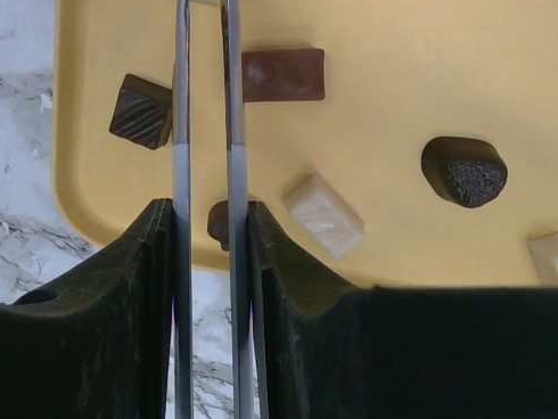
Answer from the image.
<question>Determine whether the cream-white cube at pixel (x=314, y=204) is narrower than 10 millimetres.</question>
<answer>No.</answer>
